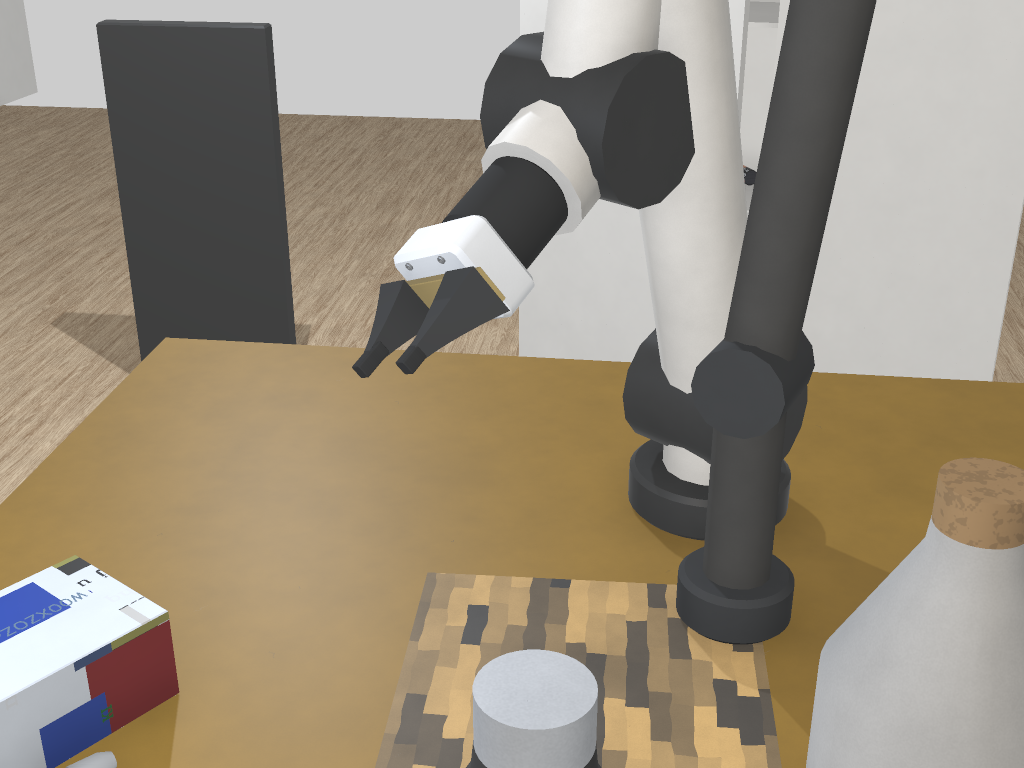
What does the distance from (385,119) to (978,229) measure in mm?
3485

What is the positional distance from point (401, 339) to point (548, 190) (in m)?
0.123

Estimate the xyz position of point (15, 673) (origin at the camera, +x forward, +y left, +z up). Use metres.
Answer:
(0.701, 0.277, -0.161)

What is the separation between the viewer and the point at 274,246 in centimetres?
257.5

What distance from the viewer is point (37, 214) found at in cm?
387.9

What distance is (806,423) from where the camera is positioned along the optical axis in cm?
112.4

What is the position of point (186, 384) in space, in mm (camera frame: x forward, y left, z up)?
(1198, 310, 0)

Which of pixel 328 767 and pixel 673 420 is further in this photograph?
pixel 673 420

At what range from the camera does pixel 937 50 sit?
1792 millimetres

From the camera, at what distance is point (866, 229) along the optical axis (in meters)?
1.919

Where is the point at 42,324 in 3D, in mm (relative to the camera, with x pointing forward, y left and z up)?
(3062, 1143, 145)

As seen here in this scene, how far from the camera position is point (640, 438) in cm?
109.7

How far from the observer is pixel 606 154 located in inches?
29.13

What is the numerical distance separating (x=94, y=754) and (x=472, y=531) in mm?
335

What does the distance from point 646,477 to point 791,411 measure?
120 millimetres

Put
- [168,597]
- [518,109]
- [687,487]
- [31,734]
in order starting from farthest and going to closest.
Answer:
[687,487] > [168,597] > [518,109] > [31,734]

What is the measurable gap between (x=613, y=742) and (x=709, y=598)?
12.6 cm

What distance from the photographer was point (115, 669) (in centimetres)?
73.7

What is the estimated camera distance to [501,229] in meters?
0.720

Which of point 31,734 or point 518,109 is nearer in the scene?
point 31,734

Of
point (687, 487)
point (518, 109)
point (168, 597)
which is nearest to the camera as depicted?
point (518, 109)

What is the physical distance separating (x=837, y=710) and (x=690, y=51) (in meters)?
0.466

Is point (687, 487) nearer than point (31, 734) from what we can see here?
No
